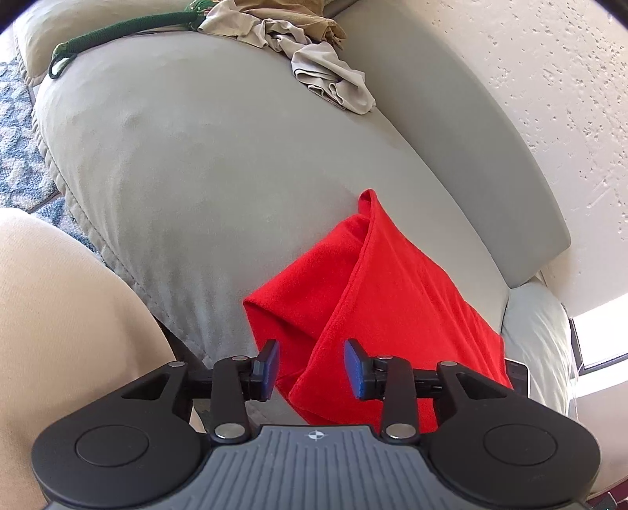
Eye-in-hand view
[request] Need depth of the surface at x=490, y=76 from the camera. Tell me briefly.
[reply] 54 cm or so.
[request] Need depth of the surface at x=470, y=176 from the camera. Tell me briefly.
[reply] 60 cm or so.
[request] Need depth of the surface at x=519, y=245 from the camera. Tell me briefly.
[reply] 62 cm or so.
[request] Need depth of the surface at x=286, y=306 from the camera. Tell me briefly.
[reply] 19 cm or so.
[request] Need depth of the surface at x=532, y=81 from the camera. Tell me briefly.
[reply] 48 cm or so.
